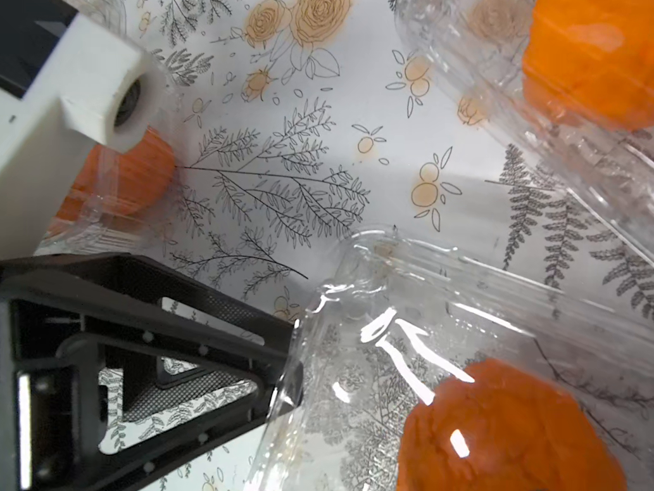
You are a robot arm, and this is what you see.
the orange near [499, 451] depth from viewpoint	109 millimetres.
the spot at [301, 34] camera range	257 millimetres.
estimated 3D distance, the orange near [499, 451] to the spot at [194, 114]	260 millimetres.
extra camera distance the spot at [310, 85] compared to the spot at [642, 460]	117 millimetres.
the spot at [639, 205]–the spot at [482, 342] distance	76 millimetres.
